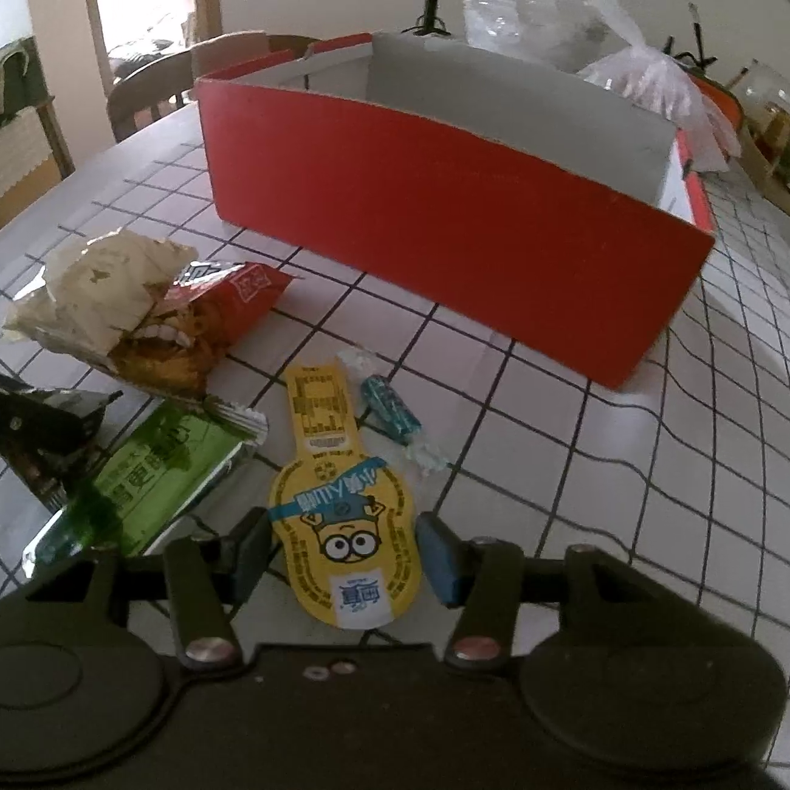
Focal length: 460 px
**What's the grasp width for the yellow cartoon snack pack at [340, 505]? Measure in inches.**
Probably around 1.8 in.

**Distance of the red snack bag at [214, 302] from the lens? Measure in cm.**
The red snack bag at [214, 302] sits about 18.9 cm away.

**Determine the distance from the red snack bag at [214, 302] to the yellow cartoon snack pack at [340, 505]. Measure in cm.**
Looks like 10.5 cm.

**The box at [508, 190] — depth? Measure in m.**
Its depth is about 0.160 m.

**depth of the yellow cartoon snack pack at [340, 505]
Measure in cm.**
It's about 14.7 cm away.

